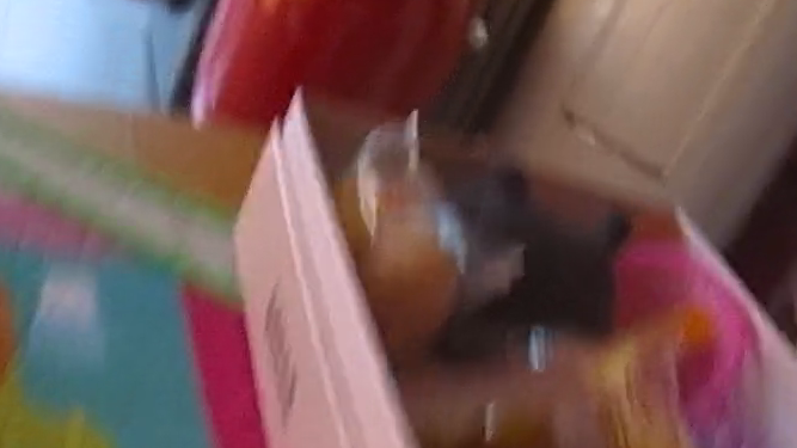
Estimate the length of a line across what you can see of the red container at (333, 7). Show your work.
Physical span: about 26.0 cm
Opposite edges: (218, 3), (455, 63)
Span in the image = sqrt((455 - 218)^2 + (63 - 3)^2) = 244 px
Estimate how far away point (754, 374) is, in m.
0.355
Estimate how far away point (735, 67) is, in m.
0.912
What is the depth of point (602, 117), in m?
0.988
